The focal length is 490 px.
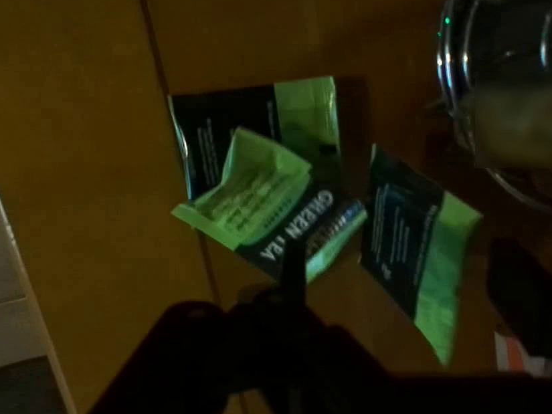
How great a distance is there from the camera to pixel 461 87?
25.6 centimetres

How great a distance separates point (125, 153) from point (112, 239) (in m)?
0.043

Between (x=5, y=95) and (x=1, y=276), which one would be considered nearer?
(x=5, y=95)

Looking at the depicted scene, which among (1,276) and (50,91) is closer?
(50,91)

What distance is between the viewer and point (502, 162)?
0.756 ft

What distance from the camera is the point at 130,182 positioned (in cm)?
24.4

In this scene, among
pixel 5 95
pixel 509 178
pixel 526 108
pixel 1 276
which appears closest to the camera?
pixel 526 108

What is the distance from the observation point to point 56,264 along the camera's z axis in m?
0.245

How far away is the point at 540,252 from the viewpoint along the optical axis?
11.60 inches

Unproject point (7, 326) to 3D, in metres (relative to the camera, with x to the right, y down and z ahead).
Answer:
(-0.590, 0.264, 1.132)

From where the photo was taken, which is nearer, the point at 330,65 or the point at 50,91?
the point at 50,91

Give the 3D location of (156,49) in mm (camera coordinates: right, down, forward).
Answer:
(-56, -74, 234)

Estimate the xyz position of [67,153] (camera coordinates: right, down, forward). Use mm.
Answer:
(-96, -25, 235)

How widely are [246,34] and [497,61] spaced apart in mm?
134

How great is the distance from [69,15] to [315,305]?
0.187 metres

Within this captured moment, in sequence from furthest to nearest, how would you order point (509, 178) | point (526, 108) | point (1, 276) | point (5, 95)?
point (1, 276) → point (509, 178) → point (5, 95) → point (526, 108)

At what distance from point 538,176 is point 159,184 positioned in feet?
0.640

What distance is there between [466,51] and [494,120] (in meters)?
0.051

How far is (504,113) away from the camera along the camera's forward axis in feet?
0.711

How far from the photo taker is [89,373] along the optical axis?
258 mm

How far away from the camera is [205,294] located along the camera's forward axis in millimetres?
261

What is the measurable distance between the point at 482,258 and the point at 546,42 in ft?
0.412

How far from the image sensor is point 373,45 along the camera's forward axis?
25.3 cm
